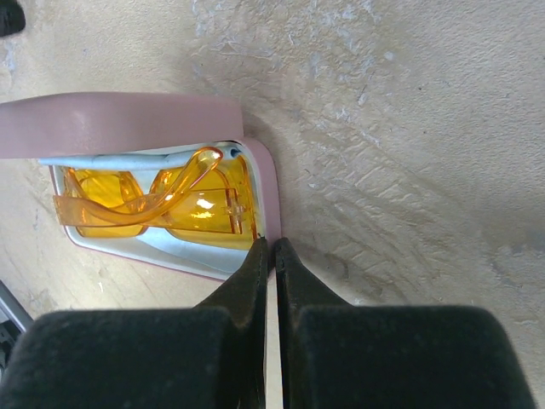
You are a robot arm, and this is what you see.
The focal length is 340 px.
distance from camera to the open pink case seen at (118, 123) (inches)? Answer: 3.5 inches
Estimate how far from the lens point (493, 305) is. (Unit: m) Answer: 0.116 meters
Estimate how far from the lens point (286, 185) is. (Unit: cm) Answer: 14.6 centimeters
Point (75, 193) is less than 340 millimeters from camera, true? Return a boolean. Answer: true
